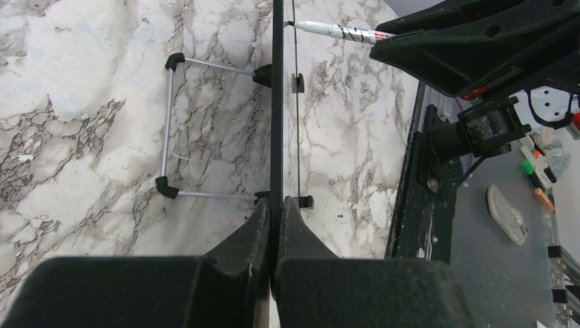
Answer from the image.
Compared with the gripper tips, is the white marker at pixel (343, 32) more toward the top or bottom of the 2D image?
Top
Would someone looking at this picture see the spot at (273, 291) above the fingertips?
No
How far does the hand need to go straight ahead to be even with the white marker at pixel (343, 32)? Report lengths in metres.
Roughly 0.142 metres
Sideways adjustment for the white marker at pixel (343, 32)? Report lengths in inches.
Right by 1.8 inches
